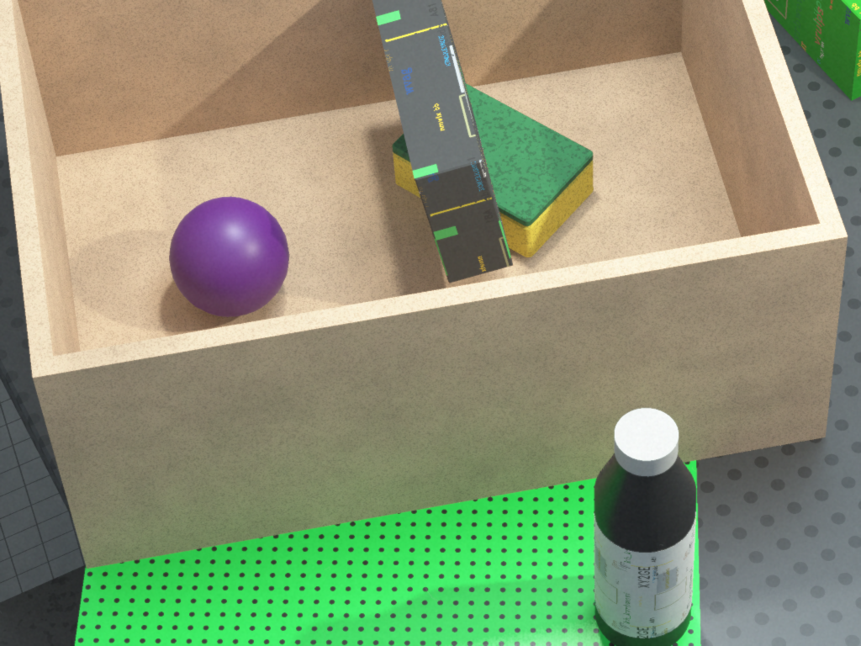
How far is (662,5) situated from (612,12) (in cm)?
3.0

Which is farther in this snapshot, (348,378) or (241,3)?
(241,3)

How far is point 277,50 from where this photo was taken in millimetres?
1562

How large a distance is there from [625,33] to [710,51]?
0.287 ft

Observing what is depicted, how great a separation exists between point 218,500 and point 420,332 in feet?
0.519

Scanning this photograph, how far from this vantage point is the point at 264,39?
5.096ft

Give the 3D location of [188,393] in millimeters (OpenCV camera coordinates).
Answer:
(-118, 34, 1322)

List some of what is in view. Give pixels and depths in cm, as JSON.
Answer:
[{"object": "ball", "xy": [229, 256], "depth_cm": 147.0}]

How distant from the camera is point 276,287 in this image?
149.2 centimetres

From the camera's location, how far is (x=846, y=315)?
4.926ft

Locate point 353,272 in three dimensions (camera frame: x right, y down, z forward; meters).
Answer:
(-0.044, -0.029, 1.534)

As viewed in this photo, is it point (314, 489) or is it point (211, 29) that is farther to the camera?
point (211, 29)

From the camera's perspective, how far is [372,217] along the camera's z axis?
1558 mm

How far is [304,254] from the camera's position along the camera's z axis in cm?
154.4

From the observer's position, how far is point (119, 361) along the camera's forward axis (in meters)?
1.294

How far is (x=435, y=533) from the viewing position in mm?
1427

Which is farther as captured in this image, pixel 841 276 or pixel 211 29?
pixel 211 29

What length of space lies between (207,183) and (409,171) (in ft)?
0.402
